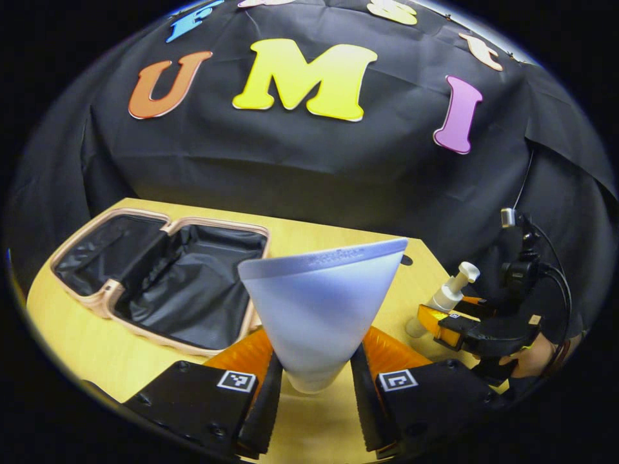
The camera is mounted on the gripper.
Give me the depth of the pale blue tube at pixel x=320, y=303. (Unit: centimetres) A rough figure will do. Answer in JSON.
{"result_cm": 7}
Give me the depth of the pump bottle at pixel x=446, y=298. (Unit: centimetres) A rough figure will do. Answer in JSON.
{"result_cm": 25}
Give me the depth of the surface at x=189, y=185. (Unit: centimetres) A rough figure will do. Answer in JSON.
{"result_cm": 54}
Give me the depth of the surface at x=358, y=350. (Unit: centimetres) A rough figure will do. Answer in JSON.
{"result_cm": 10}
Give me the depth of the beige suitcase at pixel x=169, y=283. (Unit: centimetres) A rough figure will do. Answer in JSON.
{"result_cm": 31}
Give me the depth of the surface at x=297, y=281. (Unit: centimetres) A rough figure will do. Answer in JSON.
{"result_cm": 6}
